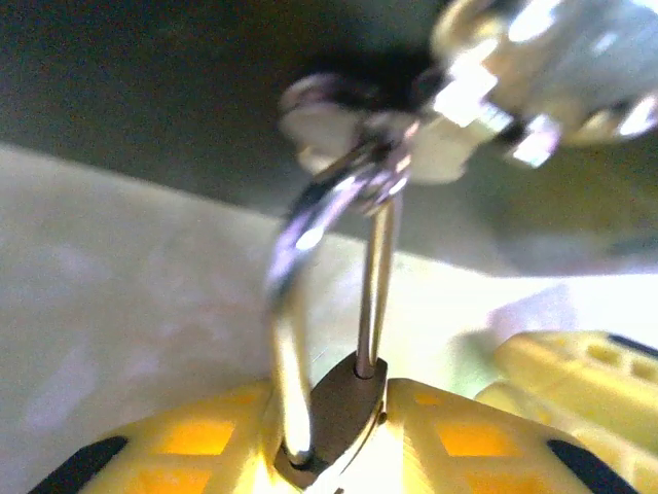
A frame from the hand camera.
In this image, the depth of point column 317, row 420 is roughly 8.0 cm.
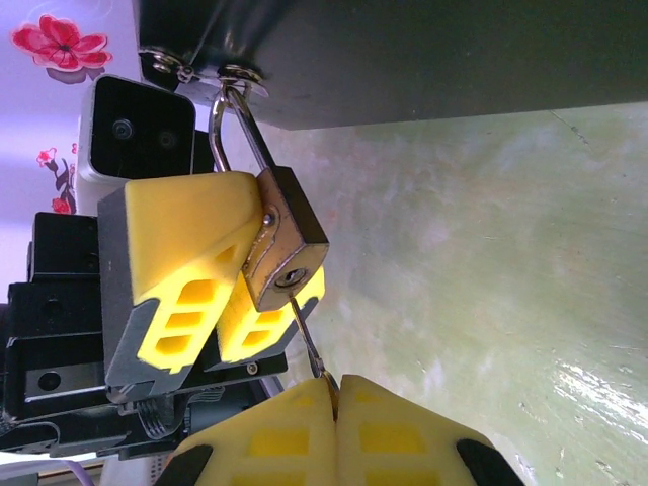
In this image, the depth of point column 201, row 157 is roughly 18.5 cm.
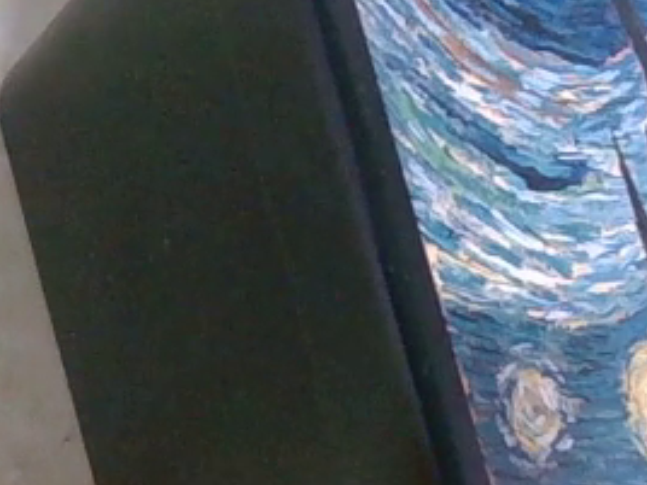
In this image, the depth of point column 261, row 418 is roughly 10.7 cm.
